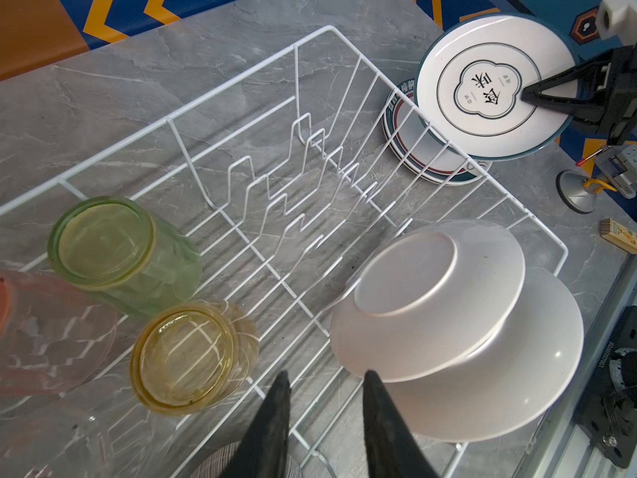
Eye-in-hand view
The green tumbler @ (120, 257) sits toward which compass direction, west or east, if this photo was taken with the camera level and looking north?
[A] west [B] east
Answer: [A]
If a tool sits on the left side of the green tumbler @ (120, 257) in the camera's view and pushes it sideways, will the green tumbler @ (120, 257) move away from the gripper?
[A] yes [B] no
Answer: [B]
